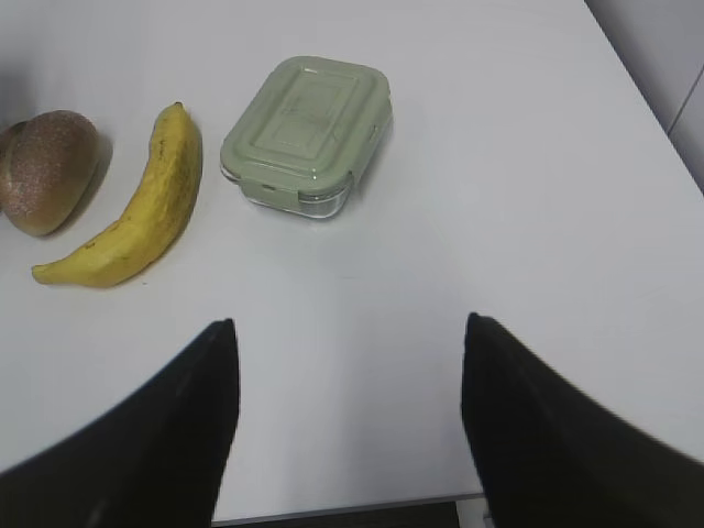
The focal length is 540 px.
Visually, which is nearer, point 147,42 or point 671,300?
point 671,300

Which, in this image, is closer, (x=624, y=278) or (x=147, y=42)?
(x=624, y=278)

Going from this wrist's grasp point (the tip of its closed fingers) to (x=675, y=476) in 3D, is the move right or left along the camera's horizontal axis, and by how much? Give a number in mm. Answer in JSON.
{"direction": "right", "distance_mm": 39}

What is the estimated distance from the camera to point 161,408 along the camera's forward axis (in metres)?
0.08

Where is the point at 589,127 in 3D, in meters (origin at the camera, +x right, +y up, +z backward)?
(0.199, 0.100, -0.462)

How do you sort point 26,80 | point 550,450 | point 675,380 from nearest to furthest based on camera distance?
point 550,450
point 675,380
point 26,80

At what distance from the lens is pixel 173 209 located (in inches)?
15.98

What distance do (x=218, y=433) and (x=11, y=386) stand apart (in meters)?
0.33

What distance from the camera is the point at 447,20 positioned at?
56.3 cm

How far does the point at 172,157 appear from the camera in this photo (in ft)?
1.38

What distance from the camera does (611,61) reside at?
1.674 ft

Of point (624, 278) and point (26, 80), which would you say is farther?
point (26, 80)

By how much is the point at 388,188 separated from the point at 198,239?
156 mm

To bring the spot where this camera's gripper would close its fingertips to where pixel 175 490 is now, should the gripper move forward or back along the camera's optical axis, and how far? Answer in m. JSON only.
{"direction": "back", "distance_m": 0.039}

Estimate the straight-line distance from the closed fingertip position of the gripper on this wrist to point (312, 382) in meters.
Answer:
0.24

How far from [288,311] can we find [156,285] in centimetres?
10.3

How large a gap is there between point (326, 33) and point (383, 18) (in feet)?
0.21

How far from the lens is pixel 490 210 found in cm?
41.9

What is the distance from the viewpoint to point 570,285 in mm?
377

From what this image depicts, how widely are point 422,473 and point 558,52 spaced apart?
1.347 feet

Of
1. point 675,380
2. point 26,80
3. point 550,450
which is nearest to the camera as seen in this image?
point 550,450

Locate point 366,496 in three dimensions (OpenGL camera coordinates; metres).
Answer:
(0.007, -0.144, -0.309)

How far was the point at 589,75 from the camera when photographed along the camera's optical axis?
1.641 ft

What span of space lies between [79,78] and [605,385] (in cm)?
54.2

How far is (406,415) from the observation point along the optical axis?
1.094 feet

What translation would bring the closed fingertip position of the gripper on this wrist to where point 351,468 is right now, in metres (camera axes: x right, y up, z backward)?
(-0.001, -0.106, -0.197)

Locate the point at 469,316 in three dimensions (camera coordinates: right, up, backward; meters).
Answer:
(0.078, -0.049, -0.366)
